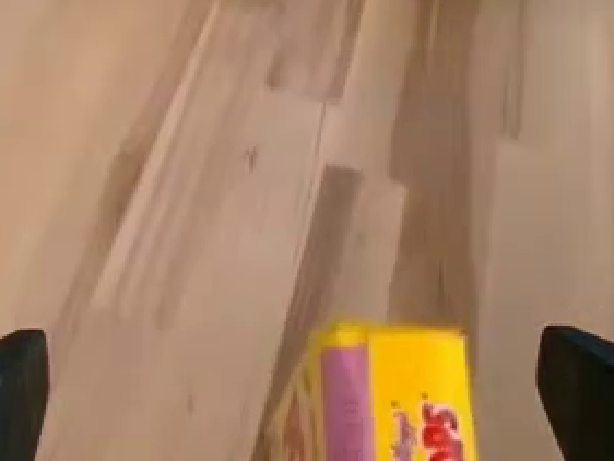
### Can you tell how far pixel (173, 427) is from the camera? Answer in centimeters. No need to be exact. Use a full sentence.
In this image, the depth of pixel (173, 427) is roughly 29 centimetres.

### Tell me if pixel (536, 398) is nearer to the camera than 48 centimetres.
Yes

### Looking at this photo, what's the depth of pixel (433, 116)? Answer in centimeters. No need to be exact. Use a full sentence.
The range from the camera to pixel (433, 116) is 41 centimetres.

